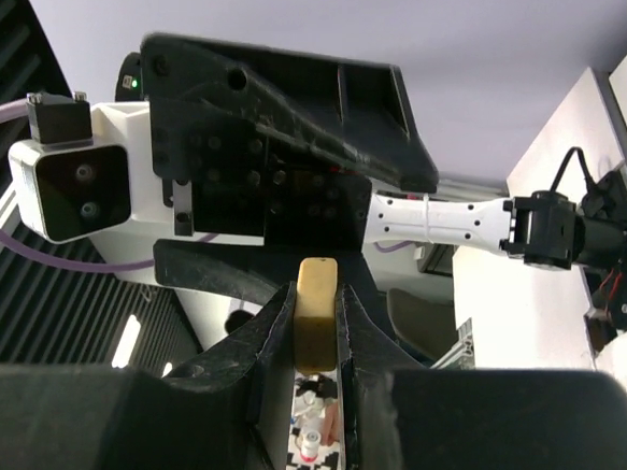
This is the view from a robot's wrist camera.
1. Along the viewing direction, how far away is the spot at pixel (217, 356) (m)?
0.082 m
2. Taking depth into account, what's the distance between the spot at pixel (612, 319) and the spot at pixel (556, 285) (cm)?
14.2 cm
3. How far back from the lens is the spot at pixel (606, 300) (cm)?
50.4 cm
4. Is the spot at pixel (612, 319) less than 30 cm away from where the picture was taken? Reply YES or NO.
NO
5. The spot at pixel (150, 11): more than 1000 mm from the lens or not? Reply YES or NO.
NO
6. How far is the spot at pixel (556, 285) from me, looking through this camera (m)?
0.627 m
